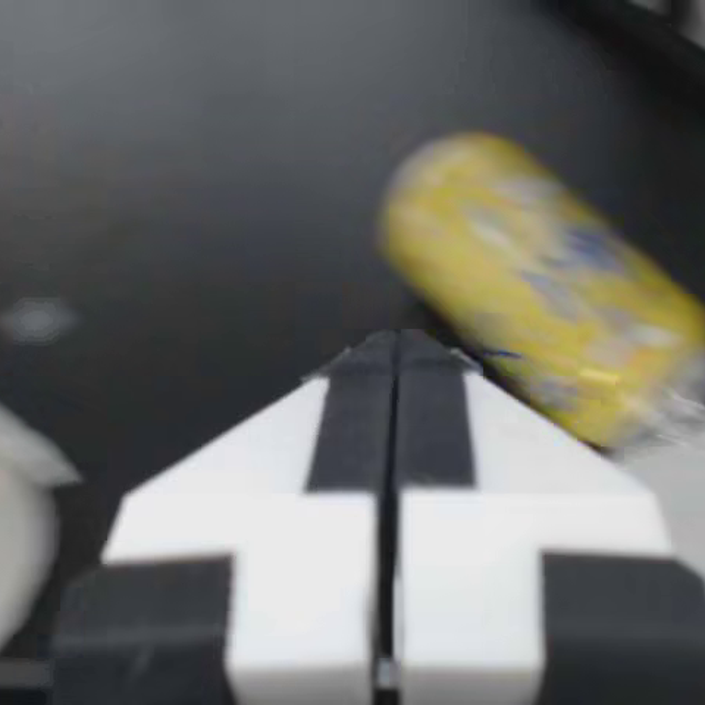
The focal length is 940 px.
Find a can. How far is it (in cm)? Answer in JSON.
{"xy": [551, 287], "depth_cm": 31.4}
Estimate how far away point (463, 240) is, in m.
0.333
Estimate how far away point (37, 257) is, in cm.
40.7
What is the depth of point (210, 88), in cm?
44.6
